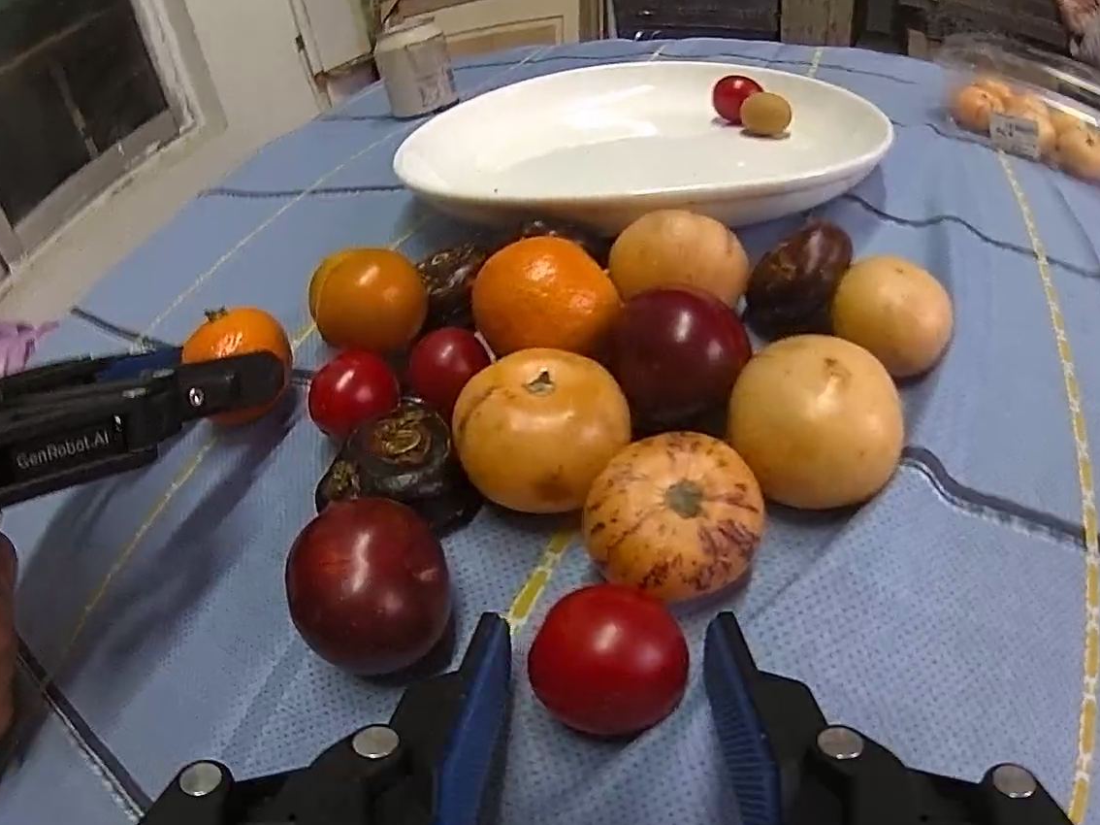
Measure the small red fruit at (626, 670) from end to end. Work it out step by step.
Actual size ≈ 3.1 cm
Endpoints: (542, 626), (680, 698)
Apparent size = √((680 − 542)² + (698 − 626)²) = 156 px
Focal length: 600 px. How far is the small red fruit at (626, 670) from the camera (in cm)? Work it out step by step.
Distance from the camera = focal length × actual size / apparent size = 600 × 3.1 / 156 = 11.9 cm
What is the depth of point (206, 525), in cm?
17.6
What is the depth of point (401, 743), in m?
0.074
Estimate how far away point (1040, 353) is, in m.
0.177
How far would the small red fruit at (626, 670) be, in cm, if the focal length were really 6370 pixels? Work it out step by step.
Distance from the camera = focal length × actual size / apparent size = 6370 × 3.1 / 156 = 126.6 cm
